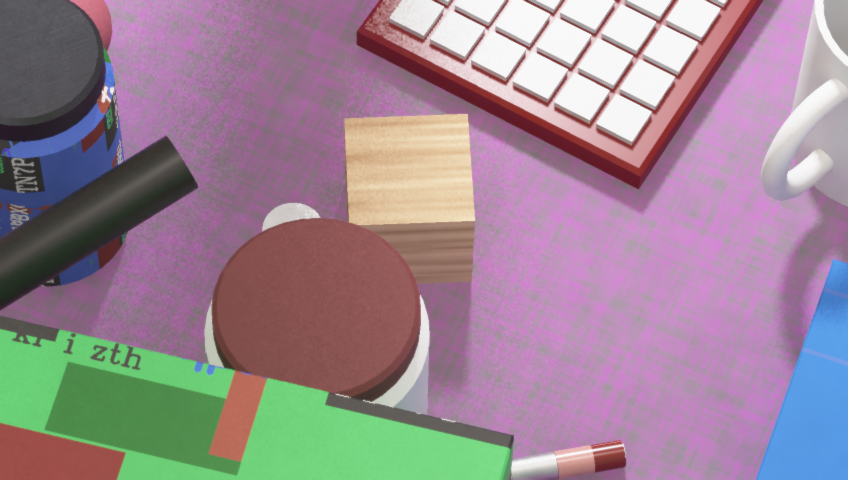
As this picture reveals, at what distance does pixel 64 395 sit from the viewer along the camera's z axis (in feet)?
3.40

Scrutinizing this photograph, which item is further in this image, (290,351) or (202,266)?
(202,266)

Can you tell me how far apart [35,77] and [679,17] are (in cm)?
28.2

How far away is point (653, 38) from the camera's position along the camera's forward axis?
133.4 centimetres

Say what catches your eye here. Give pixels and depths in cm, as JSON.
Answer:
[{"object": "block", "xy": [414, 190], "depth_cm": 125.9}, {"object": "battery", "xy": [570, 462], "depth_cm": 124.5}]

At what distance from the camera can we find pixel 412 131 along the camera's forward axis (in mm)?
1272

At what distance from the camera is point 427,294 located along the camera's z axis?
4.236ft

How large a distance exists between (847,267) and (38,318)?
31.0 centimetres

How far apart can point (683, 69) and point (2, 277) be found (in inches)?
12.13

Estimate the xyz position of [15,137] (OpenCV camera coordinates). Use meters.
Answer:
(-0.146, -0.037, 1.193)

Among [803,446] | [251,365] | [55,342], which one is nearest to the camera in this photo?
[55,342]

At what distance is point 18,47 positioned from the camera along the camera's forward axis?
120.0 centimetres

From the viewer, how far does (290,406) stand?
1036 mm

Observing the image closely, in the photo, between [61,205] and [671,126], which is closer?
[61,205]

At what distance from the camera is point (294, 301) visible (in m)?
1.16

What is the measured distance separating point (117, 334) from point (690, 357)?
220mm

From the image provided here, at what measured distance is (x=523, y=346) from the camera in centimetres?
128.1

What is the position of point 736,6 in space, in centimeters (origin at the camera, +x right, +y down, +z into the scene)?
(12.6, -9.4, 134.2)
